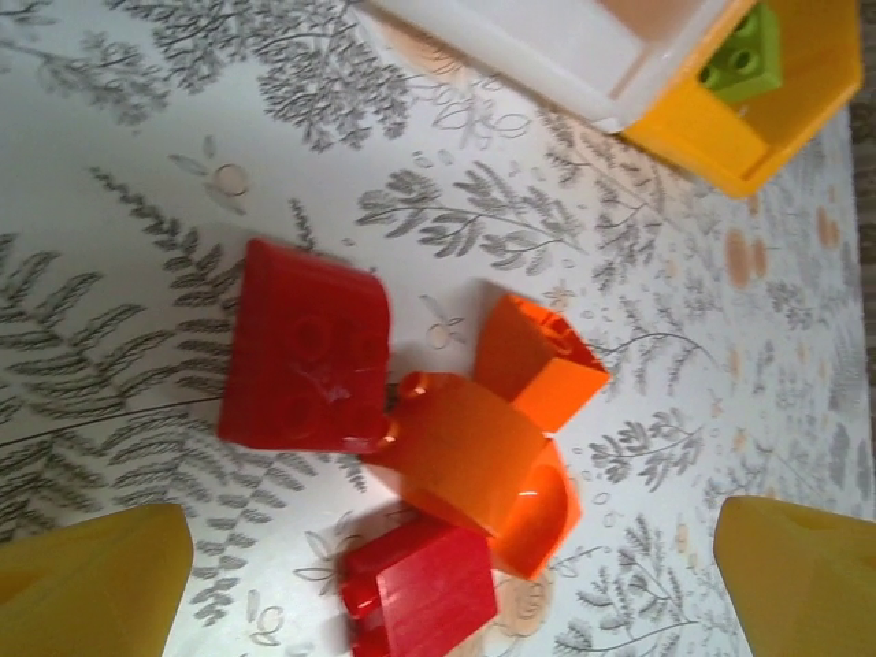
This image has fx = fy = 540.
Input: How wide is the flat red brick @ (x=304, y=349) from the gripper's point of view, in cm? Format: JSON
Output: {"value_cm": 3.6}
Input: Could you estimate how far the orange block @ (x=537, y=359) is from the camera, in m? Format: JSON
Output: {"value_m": 0.157}
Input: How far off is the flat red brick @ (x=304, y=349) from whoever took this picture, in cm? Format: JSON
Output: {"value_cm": 11.5}
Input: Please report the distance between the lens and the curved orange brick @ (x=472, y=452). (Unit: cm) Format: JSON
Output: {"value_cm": 13.4}
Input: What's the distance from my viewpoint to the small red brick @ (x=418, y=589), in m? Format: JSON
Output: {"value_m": 0.136}
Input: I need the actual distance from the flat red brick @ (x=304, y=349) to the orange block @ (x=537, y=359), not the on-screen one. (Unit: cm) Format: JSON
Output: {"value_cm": 7.1}
